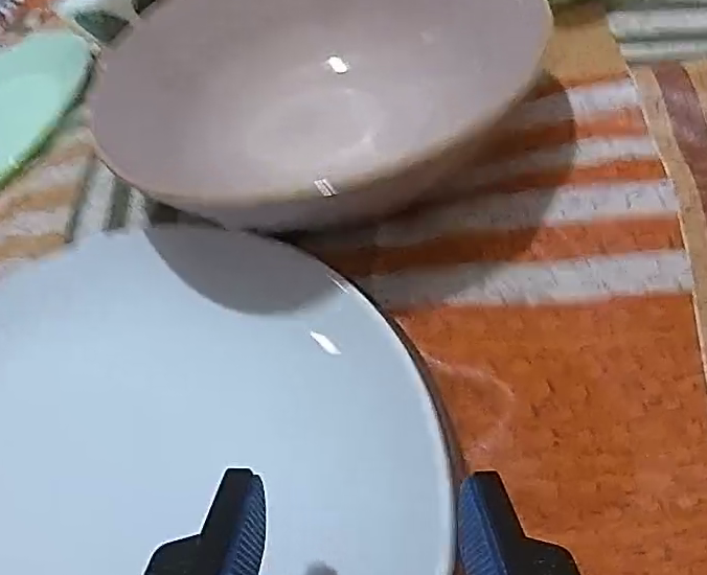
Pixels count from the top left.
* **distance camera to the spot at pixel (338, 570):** 135 mm
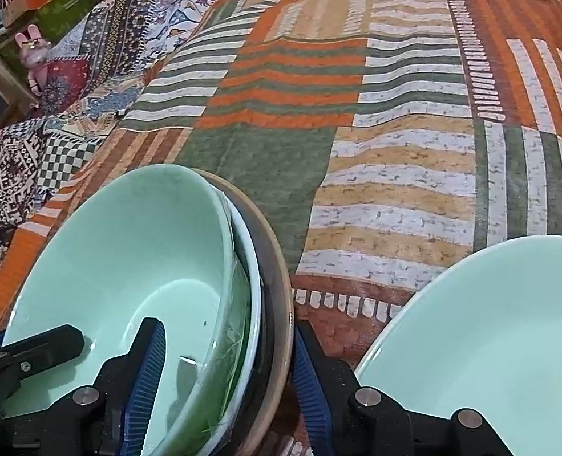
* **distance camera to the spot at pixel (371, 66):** 239 mm
